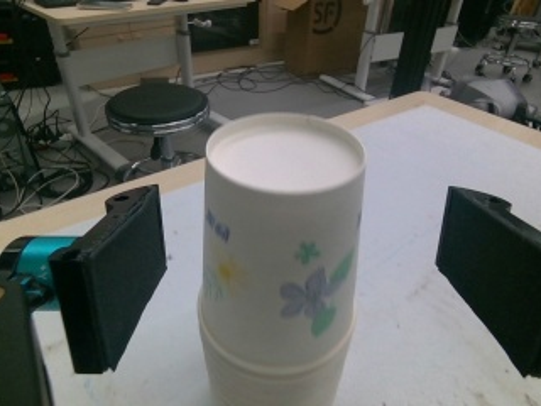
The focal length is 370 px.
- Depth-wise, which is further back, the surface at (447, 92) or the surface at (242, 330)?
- It's the surface at (447, 92).
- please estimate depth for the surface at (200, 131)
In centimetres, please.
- The depth is 190cm.
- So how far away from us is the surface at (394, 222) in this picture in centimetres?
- That's 38cm.
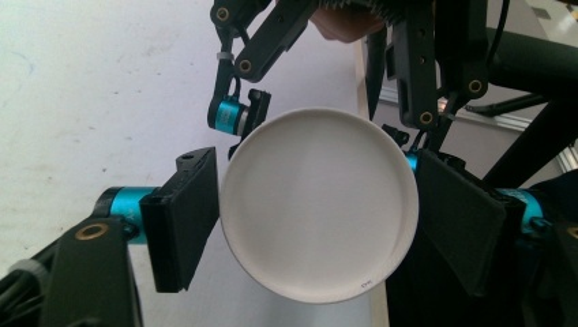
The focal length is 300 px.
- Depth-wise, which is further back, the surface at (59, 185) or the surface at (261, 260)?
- It's the surface at (59, 185).
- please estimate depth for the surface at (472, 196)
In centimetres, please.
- The depth is 8cm.
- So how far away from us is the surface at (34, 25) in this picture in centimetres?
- That's 30cm.
